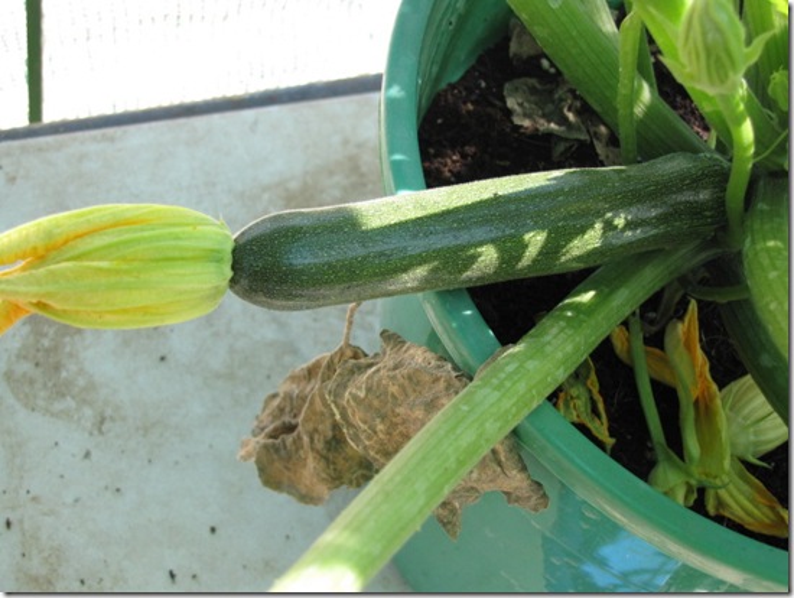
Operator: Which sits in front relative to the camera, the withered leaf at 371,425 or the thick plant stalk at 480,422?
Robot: the thick plant stalk
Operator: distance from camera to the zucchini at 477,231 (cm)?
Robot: 64.9 centimetres
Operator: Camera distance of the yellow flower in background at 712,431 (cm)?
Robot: 70.9 centimetres
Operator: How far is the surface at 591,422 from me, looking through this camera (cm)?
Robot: 70.4 centimetres
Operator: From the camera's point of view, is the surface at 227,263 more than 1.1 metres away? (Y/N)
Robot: N
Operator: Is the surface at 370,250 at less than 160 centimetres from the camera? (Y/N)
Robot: Y
